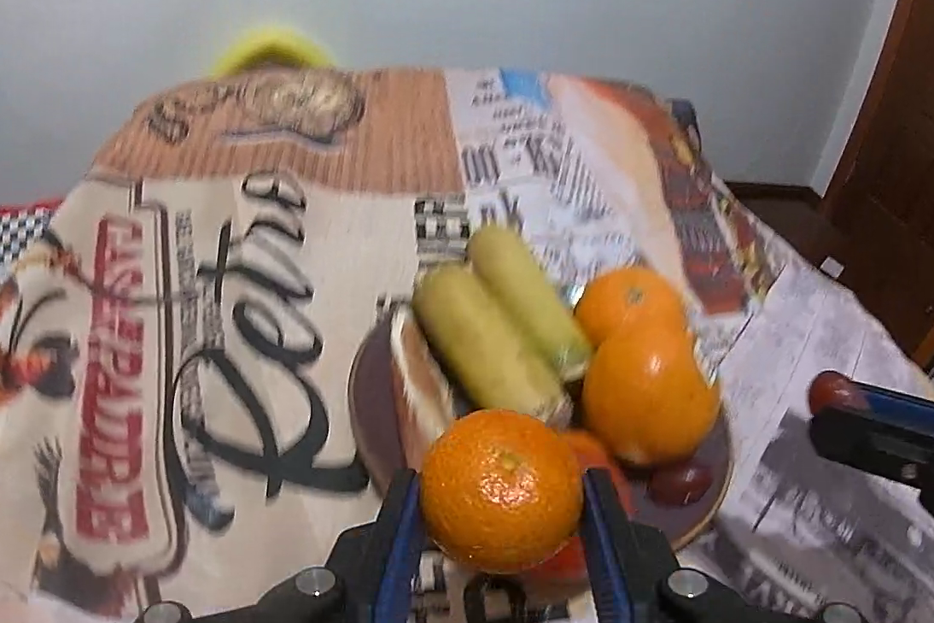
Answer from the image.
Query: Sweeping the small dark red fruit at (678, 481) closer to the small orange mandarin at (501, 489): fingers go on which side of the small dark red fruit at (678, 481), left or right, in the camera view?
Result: Right
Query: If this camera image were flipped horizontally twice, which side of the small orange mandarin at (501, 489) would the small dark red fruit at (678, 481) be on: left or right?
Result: Right
